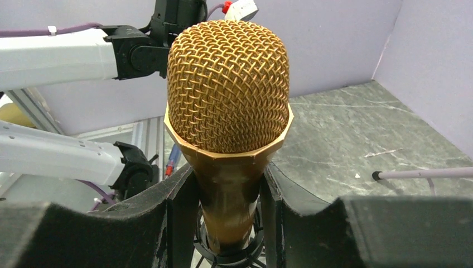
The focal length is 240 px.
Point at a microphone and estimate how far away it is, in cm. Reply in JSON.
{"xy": [228, 116], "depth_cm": 7.8}
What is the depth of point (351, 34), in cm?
70.4
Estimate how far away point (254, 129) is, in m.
0.083
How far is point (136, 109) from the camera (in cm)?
71.2
